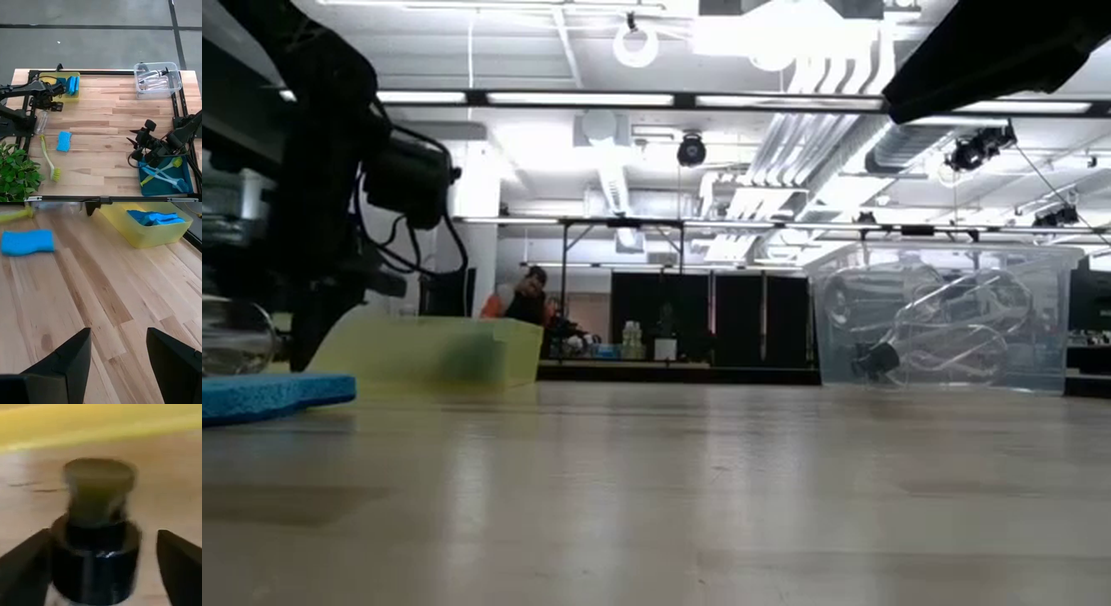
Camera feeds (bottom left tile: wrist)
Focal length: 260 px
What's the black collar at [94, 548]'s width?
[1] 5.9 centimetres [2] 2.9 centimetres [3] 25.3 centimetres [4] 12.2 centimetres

2

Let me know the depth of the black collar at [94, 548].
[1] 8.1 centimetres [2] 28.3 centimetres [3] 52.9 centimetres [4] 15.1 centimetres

1

